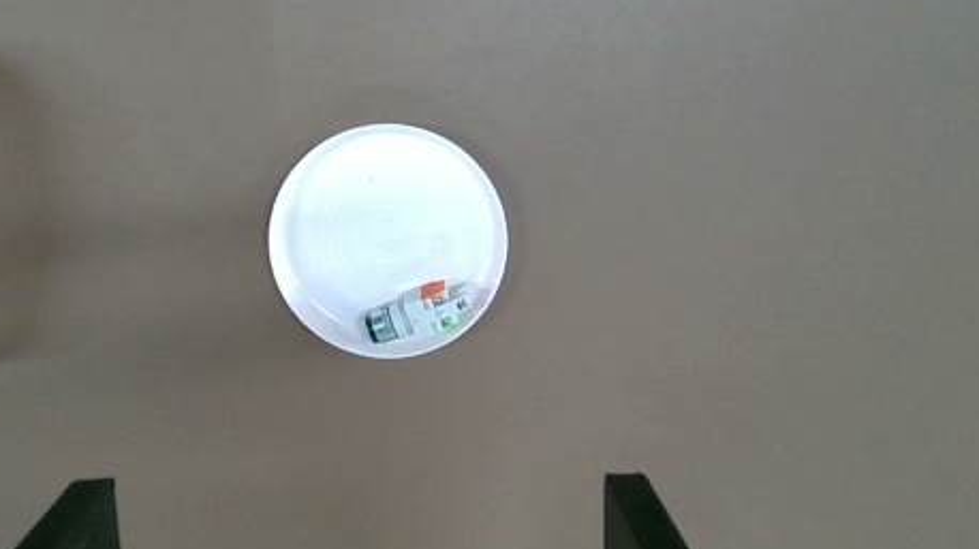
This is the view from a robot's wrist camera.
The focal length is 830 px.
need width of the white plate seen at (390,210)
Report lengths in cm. Roughly 18.5 centimeters.
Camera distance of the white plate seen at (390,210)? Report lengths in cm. Roughly 65.2 centimeters.
